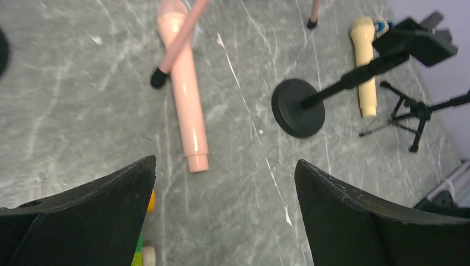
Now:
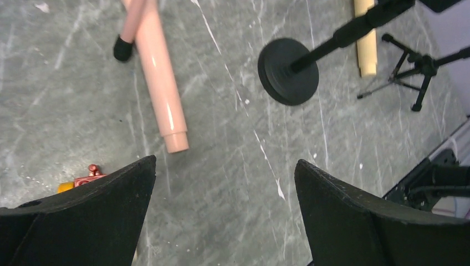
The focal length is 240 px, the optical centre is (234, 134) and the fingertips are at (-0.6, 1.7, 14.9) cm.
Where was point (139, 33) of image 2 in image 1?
[175, 65]
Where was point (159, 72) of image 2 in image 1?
[188, 99]
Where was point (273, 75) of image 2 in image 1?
[285, 109]
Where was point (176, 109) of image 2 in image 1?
[201, 132]
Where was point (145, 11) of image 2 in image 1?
[182, 48]
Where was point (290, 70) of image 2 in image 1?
[300, 106]
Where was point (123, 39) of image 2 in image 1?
[161, 69]
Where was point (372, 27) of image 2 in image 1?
[373, 75]
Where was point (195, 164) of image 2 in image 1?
[212, 185]
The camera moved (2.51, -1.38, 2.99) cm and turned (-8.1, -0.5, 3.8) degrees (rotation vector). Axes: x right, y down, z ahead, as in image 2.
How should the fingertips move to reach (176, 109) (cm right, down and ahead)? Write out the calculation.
Match in image 1: (201, 132)
Lens distortion: small
Corrected for the turn = (201, 132) rotated by (8.1, 0.5, -3.8) degrees = (202, 100)
Parallax in x = 202 - 176 = 26 px
Pixels from centre = 202 - 234 = -32 px
Depth = (focal length × move right - pixels from centre × move ahead) / parallax = (240 × 2.51 - (-32) × 2.99) / 26 = (602.4 - (-95.68)) / 26 = 698.08 / 26 = 26.8 cm
Right of the camera = (x - centre x) × depth / focal length = (176 - 234) × 26.8 / 240 = -6.5 cm
Down from the camera = (y - centre y) × depth / focal length = (109 - 134) × 26.8 / 240 = -2.8 cm
From the fingertips = (right, down, depth) - fingertips = (-6.5, -2.8, 26.8) - (-0.6, 1.7, 14.9) = (-5.9, -4.5, 11.9) cm
If I closed now, would that point be between the fingertips? no
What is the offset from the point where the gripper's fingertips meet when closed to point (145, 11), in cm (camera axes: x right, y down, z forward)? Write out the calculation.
Match in image 1: (182, 48)
Lens distortion: small
Corrected for the turn = (182, 48) rotated by (8.1, 0.5, -3.8) degrees = (174, 12)
Parallax in x = 174 - 145 = 29 px
Pixels from centre = 174 - 234 = -60 px
Depth = (focal length × move right - pixels from centre × move ahead) / parallax = (240 × 2.51 - (-60) × 2.99) / 29 = (602.4 - (-179.4)) / 29 = 781.8 / 29 = 27.0 cm
Right of the camera ≈ -10.1 cm
Down from the camera ≈ -14.0 cm
From the fingertips = (right, down, depth) - fingertips = (-10.1, -14.0, 27.0) - (-0.6, 1.7, 14.9) = (-9.5, -15.7, 12.1) cm
If I closed now, would that point be between the fingertips? no
